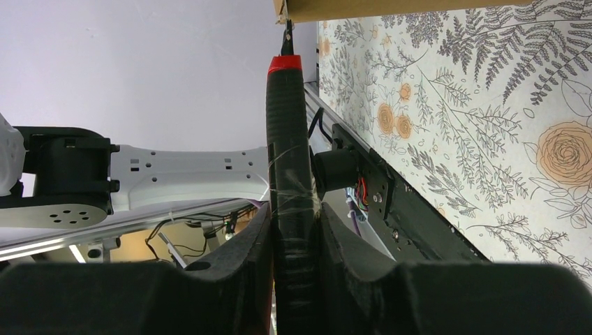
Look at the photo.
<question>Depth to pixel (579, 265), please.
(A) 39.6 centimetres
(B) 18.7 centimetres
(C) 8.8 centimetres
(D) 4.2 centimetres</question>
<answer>(B) 18.7 centimetres</answer>
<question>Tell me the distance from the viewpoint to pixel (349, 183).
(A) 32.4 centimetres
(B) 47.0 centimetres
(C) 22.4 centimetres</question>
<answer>(B) 47.0 centimetres</answer>
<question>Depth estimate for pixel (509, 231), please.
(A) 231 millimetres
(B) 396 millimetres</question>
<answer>(A) 231 millimetres</answer>
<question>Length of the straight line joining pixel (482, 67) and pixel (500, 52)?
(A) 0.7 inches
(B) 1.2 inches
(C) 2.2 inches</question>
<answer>(A) 0.7 inches</answer>
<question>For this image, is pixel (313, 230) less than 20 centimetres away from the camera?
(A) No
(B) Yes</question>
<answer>(B) Yes</answer>
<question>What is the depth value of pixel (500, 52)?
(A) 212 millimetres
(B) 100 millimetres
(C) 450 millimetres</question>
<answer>(A) 212 millimetres</answer>
